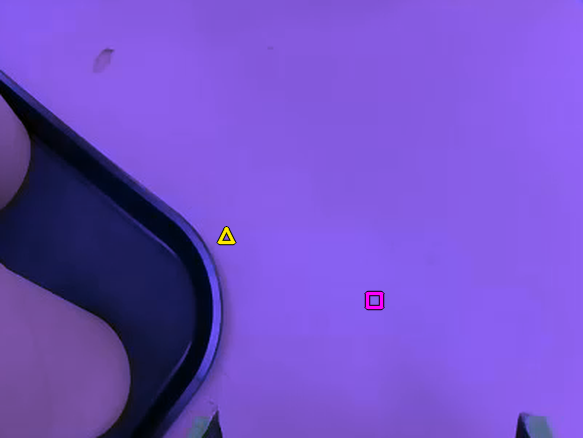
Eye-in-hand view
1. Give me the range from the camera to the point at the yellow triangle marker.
The point at the yellow triangle marker sits about 258 millimeters away.
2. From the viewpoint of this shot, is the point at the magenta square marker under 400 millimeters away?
yes
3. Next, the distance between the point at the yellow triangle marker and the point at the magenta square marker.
Roughly 80 millimeters in a straight line.
